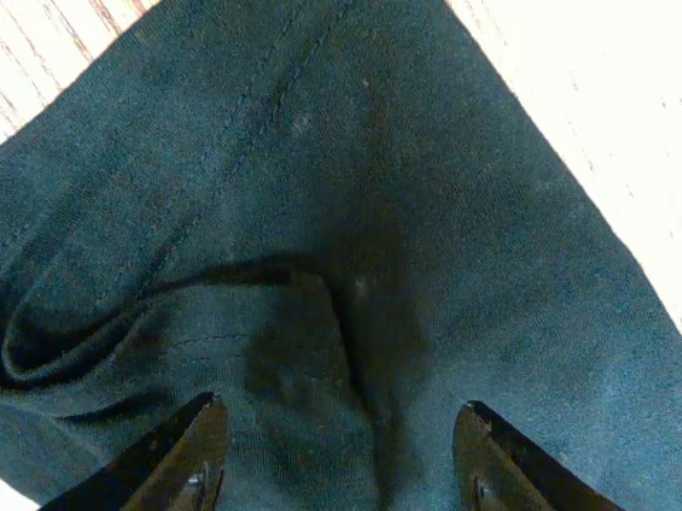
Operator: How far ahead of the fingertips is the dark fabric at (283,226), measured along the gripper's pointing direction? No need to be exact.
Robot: 3 cm.
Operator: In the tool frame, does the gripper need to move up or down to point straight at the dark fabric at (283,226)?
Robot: Up.
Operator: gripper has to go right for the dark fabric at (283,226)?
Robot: nope
